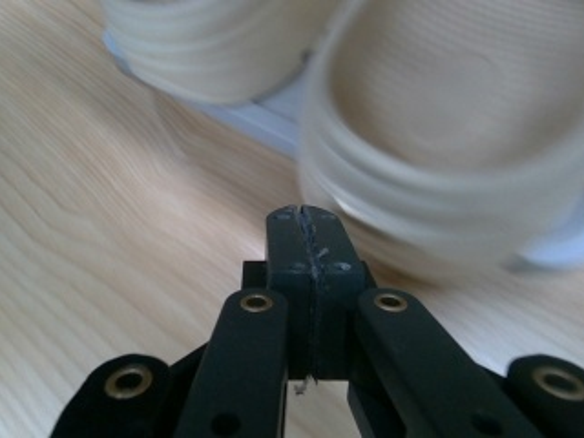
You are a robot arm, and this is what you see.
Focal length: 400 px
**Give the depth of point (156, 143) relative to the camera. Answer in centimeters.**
Around 18.5 centimeters.

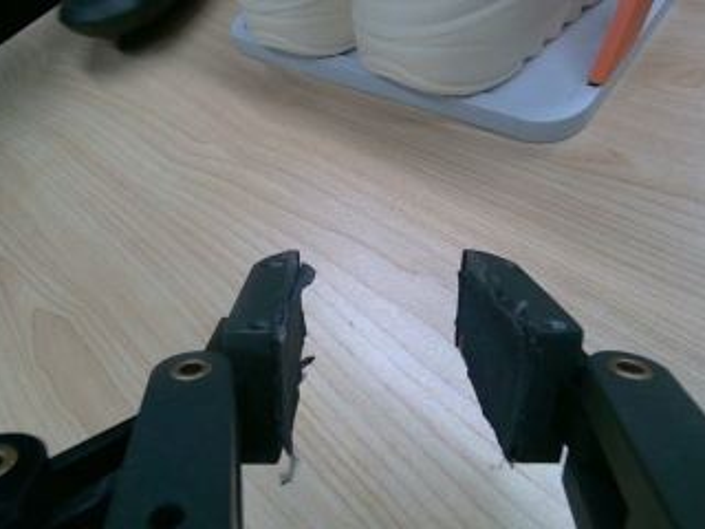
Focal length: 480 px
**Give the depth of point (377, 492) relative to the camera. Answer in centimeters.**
Around 15.9 centimeters.

